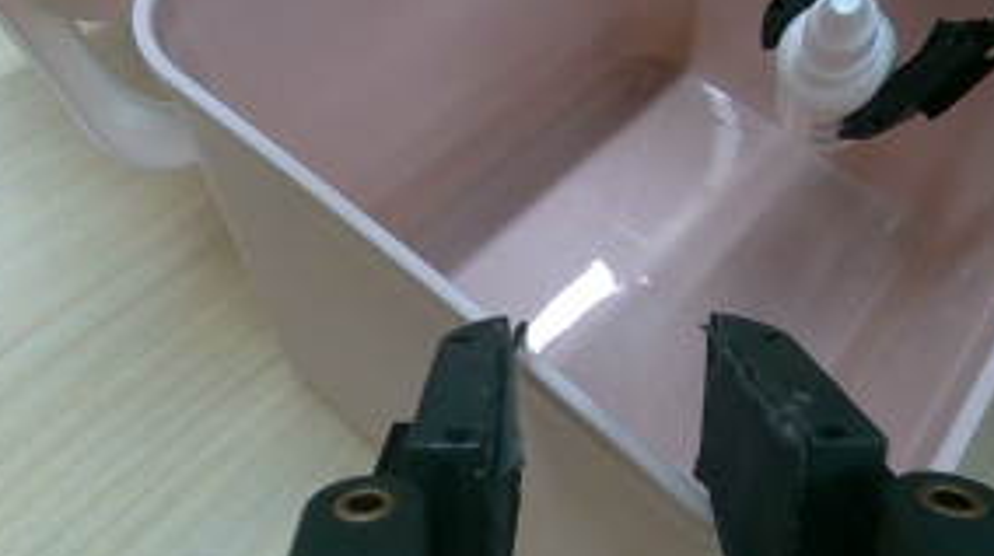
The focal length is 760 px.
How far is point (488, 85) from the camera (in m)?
0.249
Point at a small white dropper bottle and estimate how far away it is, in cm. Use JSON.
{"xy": [834, 54], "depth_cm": 19.3}
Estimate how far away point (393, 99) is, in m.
0.215
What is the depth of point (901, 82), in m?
0.197
